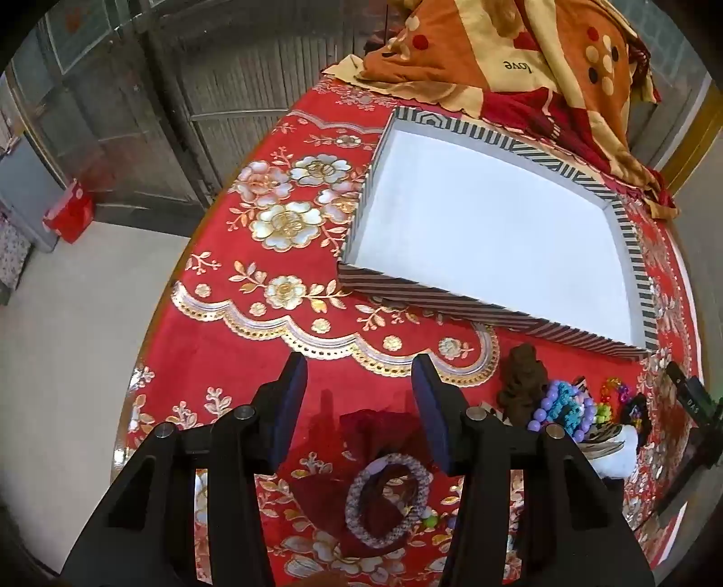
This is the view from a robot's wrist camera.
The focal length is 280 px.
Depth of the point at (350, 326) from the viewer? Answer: 19.9 centimeters.
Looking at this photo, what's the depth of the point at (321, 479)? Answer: 15.1 centimeters.
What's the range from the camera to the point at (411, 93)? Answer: 34.0 centimeters.
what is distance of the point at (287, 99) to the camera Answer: 66.5 centimeters.
